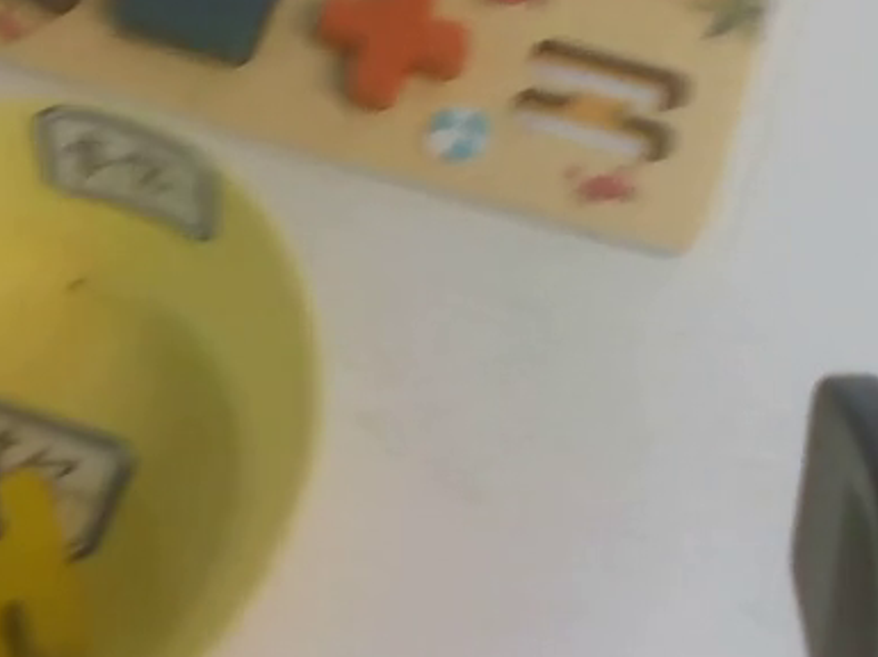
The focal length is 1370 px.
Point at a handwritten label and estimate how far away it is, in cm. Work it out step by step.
Position in the image: (108, 158)
Edge pixels: (36, 133), (218, 200)
Size in pixels = √((218 − 36)² + (200 − 133)²) = 194 px
True size ≈ 3.7 cm
Depth = focal length × true size / size in pixels = 1370 × 3.7 / 194 = 26.1 cm
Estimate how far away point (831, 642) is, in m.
0.109
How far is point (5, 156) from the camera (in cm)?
26.1
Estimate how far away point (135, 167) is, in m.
0.256
